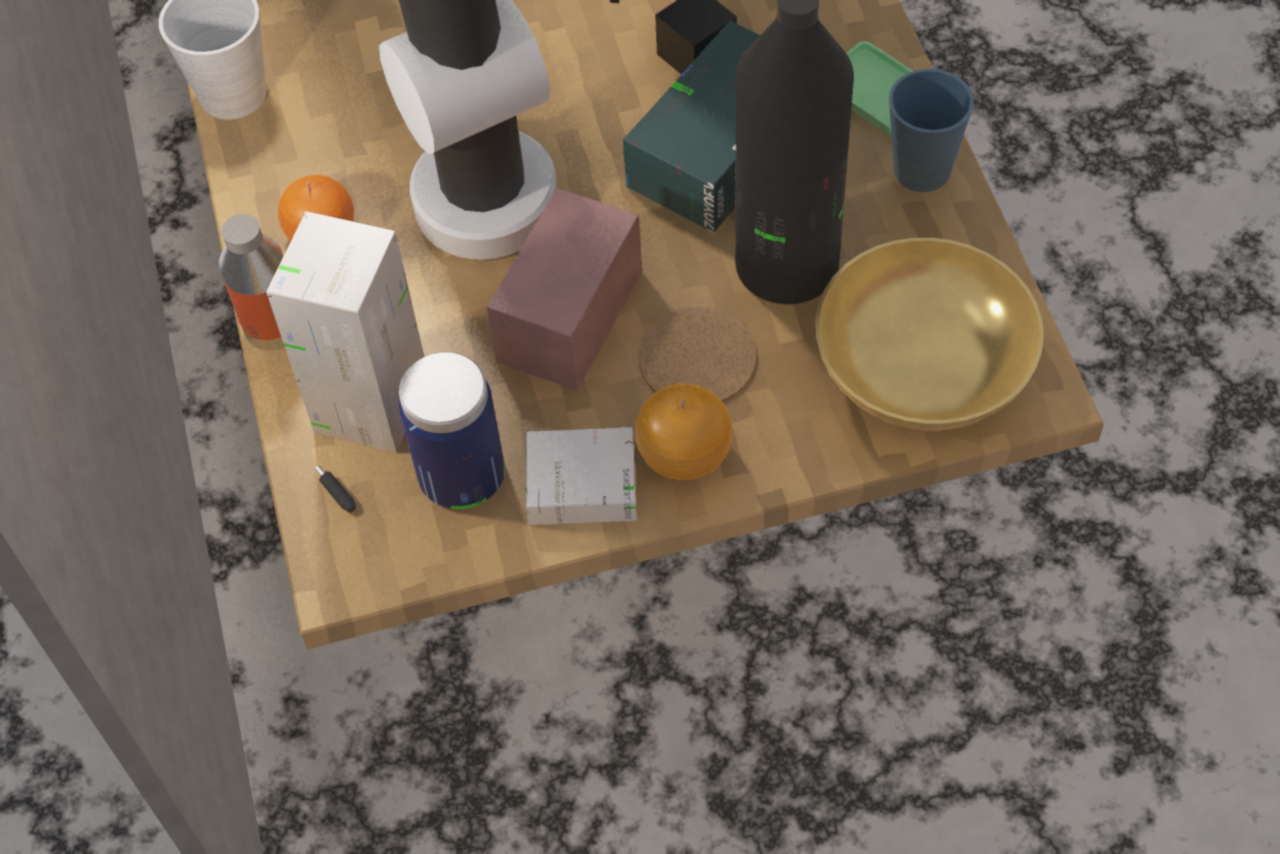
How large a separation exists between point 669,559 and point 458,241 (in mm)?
746

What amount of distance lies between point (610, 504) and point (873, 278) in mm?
299

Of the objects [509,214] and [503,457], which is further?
[509,214]

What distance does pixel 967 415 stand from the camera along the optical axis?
5.117ft

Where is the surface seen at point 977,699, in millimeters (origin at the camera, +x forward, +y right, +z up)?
(2203, 377, -304)

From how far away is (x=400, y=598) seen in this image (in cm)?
151.2

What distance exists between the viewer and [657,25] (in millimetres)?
1764

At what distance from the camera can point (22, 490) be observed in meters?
1.364

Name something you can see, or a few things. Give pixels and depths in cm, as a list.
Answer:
- jar [451,430]: 145.4 cm
- cup [225,70]: 171.2 cm

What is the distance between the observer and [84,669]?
4.709 ft

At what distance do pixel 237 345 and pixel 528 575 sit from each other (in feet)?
3.570

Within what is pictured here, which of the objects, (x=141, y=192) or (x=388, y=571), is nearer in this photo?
(x=388, y=571)

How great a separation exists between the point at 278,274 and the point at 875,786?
101.7 cm

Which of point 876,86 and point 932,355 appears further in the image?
point 876,86

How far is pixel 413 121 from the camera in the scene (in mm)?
1576

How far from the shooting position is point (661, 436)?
1508 mm

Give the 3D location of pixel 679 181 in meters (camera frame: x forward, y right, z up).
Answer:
(1.659, 0.033, 0.206)

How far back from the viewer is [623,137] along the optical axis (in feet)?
5.736
